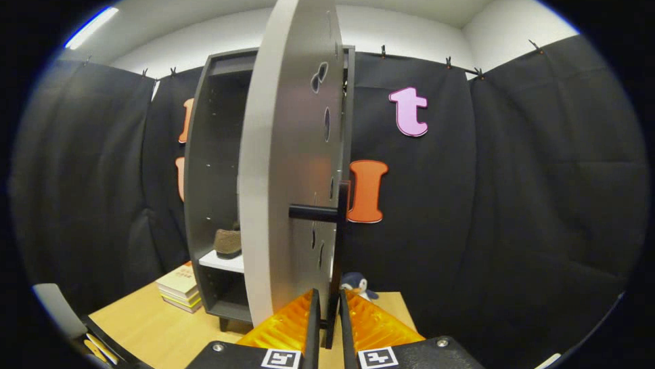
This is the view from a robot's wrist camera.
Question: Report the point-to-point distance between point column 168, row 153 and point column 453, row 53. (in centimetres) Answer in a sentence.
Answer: I'd say 164.0 centimeters.

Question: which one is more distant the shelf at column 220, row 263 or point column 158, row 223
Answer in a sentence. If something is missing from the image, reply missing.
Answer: My answer is point column 158, row 223.

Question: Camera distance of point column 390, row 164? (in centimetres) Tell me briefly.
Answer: About 88.4 centimeters.

